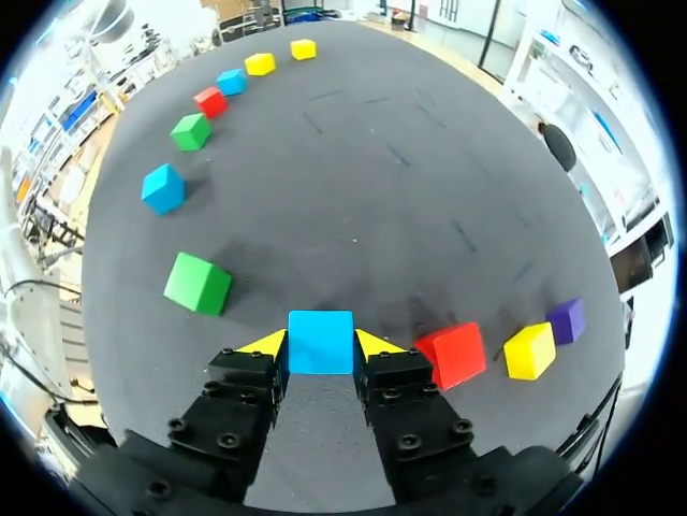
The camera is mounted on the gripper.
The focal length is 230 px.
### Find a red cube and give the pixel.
[456, 354]

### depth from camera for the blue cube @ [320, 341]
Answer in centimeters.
9.8 cm.

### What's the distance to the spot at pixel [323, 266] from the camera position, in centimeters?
14.7 cm.

